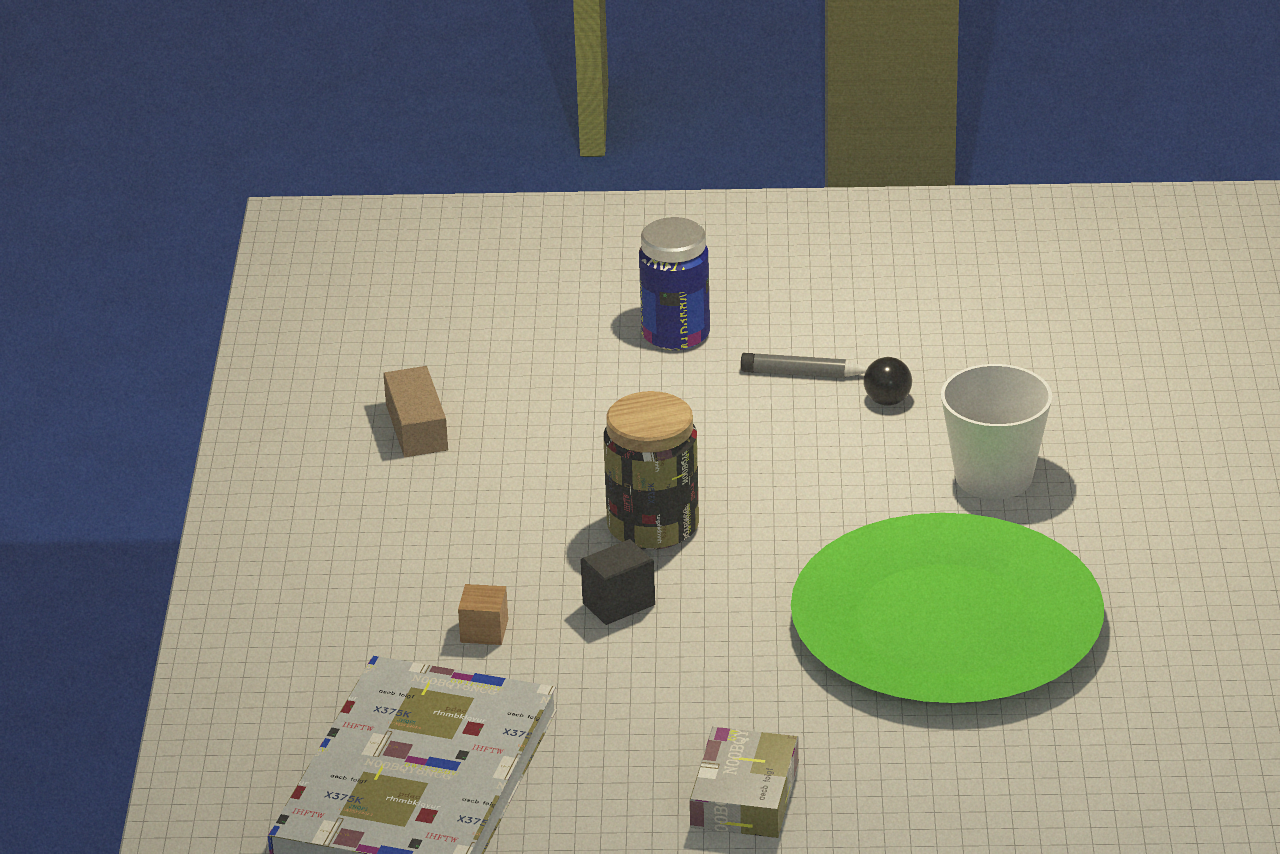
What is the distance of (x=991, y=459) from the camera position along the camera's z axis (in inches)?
121.08

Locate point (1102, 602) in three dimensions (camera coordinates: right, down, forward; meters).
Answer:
(0.365, 0.138, 2.959)

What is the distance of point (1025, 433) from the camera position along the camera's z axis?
3.06 m

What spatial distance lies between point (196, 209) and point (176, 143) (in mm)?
171

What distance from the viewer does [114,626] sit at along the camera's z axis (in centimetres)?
401.5

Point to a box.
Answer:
[415, 411]

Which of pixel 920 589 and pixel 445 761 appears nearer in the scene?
pixel 445 761

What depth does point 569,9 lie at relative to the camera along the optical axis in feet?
16.82

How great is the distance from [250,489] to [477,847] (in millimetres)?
520

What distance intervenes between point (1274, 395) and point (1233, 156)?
1.58 m

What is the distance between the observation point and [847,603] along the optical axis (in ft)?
9.79

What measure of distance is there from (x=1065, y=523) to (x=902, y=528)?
138 millimetres

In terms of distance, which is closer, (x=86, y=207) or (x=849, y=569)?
(x=849, y=569)

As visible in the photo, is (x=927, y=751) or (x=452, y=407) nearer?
(x=927, y=751)

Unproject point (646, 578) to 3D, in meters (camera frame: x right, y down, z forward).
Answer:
(0.005, 0.120, 2.980)

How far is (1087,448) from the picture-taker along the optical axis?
316.3cm

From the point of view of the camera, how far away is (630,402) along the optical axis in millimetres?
3040

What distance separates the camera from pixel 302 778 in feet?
9.19

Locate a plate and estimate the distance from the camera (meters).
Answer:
(947, 607), 2.981 meters
